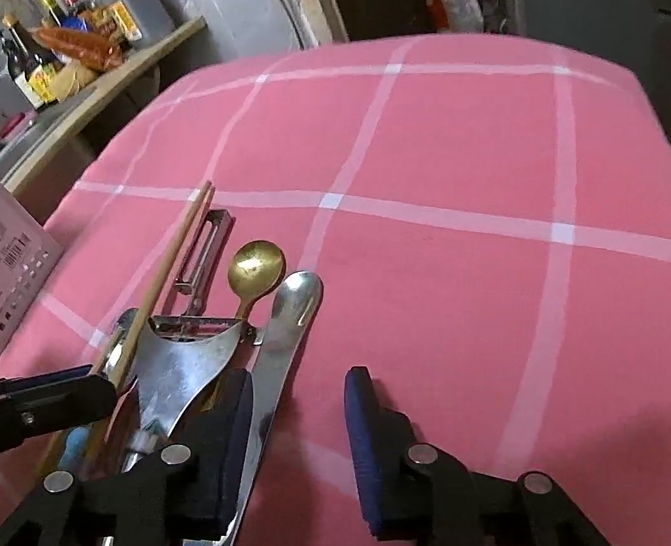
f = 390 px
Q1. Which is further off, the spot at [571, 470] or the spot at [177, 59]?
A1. The spot at [177, 59]

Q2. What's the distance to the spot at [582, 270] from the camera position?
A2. 11.6cm

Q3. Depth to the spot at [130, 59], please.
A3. 60.5cm

